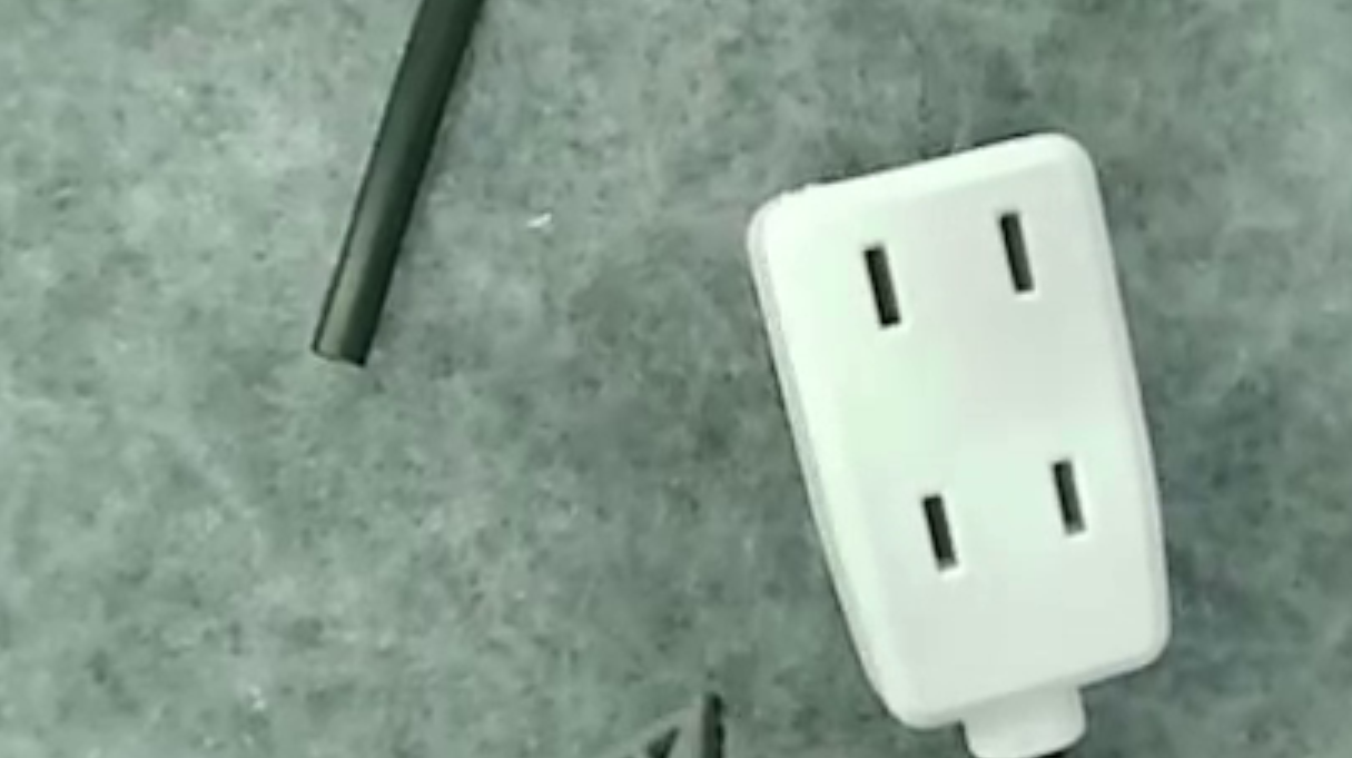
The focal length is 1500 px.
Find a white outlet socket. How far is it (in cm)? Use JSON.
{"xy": [973, 435], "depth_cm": 13.0}
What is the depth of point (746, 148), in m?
0.149
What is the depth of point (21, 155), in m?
0.140
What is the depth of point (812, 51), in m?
0.150
